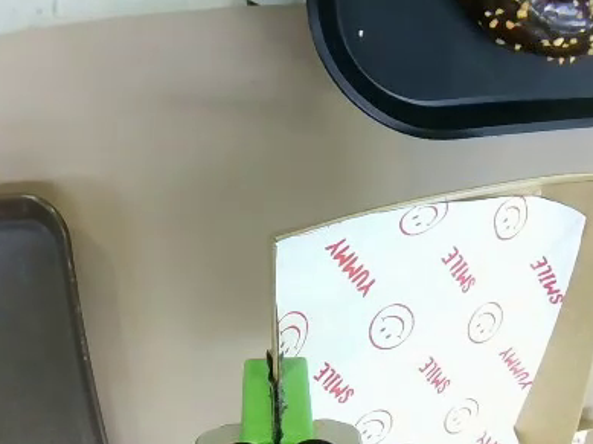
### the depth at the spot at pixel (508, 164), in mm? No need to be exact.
359 millimetres

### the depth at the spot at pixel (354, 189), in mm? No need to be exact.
353 millimetres

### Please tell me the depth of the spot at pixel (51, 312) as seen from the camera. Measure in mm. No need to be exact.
349 millimetres

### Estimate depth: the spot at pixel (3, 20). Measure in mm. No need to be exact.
1085 millimetres

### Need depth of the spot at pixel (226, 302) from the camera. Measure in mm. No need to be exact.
361 millimetres

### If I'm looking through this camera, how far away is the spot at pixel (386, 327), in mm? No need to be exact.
170 millimetres

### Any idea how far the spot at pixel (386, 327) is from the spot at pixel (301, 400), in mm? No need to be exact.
56 millimetres

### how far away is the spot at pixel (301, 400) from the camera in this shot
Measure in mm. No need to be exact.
121 millimetres

